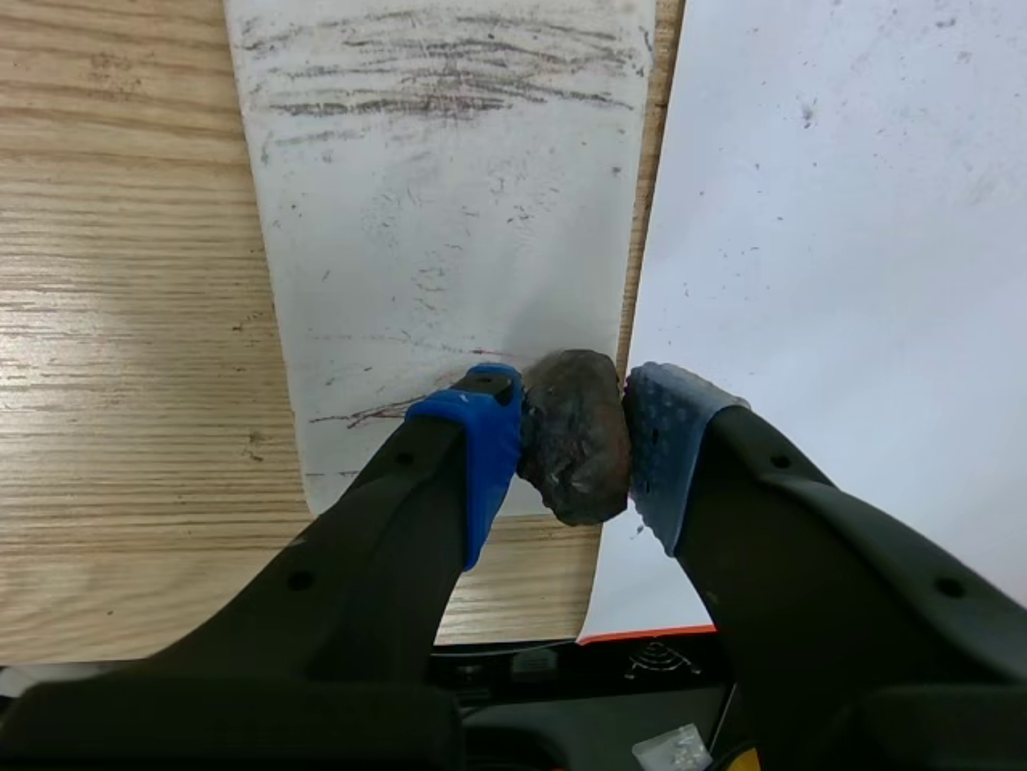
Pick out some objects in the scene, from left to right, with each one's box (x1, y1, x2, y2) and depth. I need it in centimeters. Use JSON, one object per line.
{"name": "white paper sheet", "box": [226, 0, 653, 512], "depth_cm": 9.9}
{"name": "white paper sheet", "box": [578, 504, 712, 644], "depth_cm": 16.2}
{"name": "white paper sheet", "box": [586, 0, 1027, 636], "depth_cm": 12.0}

